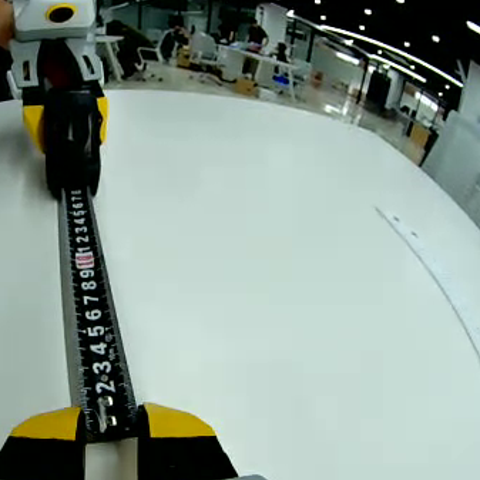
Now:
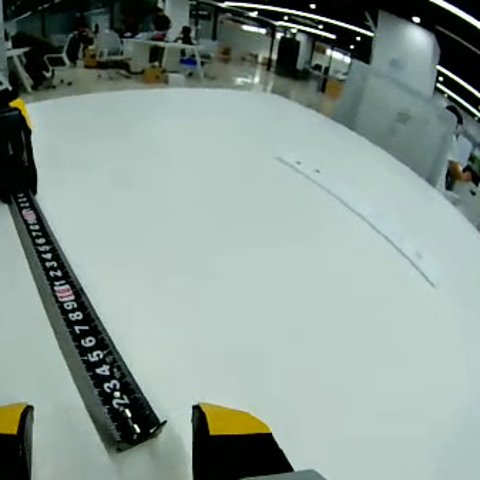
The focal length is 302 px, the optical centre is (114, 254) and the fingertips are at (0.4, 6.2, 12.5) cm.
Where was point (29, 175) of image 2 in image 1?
[91, 170]
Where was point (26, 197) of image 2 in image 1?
[81, 193]
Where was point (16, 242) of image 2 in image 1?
[54, 234]
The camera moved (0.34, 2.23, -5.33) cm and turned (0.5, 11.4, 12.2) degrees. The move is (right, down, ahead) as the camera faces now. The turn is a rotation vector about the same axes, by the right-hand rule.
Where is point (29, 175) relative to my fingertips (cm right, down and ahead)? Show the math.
In image 1: (91, 170)
Lens distortion: too large to triangulate
Depth by eye: about 28.7 cm
Right of the camera: about -8.5 cm
Down from the camera: about -7.9 cm
Offset = (right, down, depth) - fingertips = (-8.5, -7.9, 28.7) - (0.4, 6.2, 12.5) = (-8.9, -14.1, 16.2) cm
If I closed now, would that point be between the fingertips? no
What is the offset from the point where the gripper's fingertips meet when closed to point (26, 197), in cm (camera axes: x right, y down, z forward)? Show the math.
In image 1: (81, 193)
Lens distortion: too large to triangulate
Depth by eye: about 28.6 cm
Right of the camera: about -8.7 cm
Down from the camera: about -5.7 cm
Offset = (right, down, depth) - fingertips = (-8.7, -5.7, 28.6) - (0.4, 6.2, 12.5) = (-9.1, -11.9, 16.1) cm
If I closed now, would that point be between the fingertips? no
